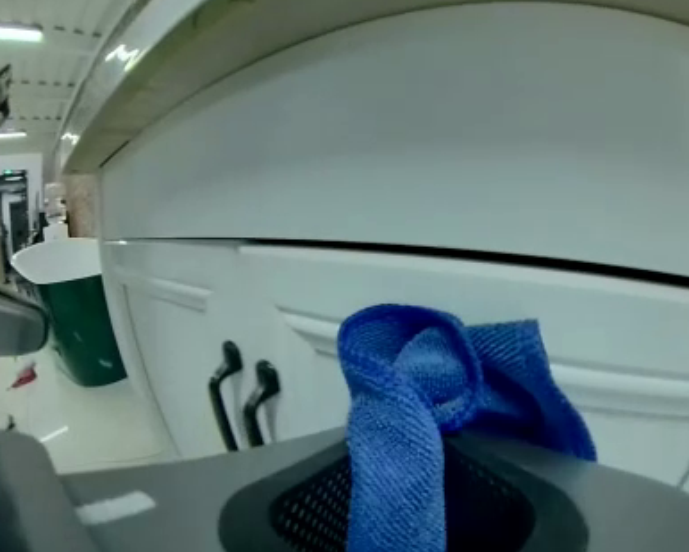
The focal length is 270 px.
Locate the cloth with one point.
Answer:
(415, 395)

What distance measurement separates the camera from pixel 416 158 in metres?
0.089

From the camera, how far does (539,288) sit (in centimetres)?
7.3

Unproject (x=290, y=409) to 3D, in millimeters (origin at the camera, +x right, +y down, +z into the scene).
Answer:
(-36, 81, 158)

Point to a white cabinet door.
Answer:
(673, 376)

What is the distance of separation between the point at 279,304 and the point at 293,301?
11 mm

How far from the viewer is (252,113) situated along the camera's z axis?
128mm

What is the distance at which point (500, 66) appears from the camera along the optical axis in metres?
0.067

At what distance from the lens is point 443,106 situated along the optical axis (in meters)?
0.080

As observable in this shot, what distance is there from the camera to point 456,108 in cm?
7.8

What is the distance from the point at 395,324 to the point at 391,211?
0.043 meters

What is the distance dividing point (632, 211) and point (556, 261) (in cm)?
3.0

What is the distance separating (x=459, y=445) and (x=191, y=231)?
19.3 centimetres

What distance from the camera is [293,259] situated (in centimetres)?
13.0

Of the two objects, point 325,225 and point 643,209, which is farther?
point 325,225

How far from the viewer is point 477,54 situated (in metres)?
0.070

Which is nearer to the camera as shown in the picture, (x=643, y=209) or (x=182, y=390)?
(x=643, y=209)

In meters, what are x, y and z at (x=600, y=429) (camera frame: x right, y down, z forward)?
(0.098, 0.061, 0.066)

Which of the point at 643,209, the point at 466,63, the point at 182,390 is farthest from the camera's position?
the point at 182,390
